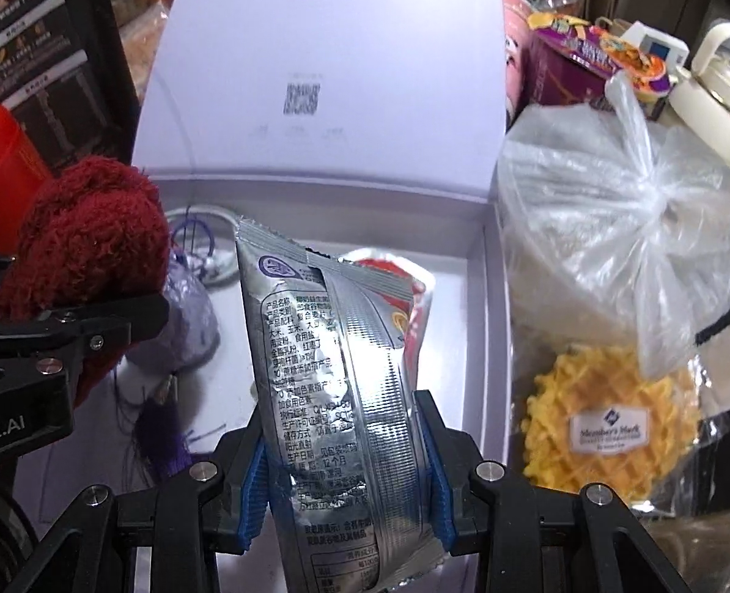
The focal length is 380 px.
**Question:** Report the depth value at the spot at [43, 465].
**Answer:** 0.129 m.

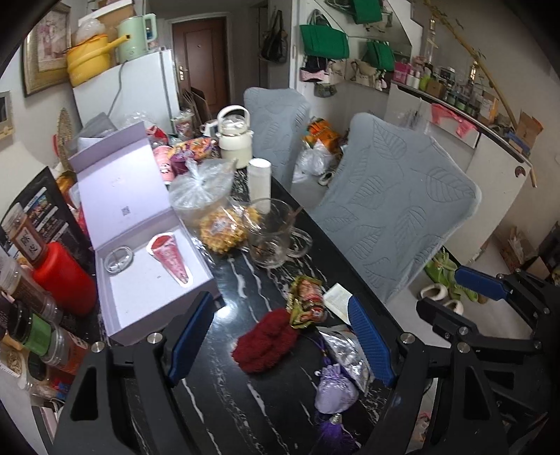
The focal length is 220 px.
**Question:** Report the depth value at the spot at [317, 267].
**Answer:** 0.412 m.

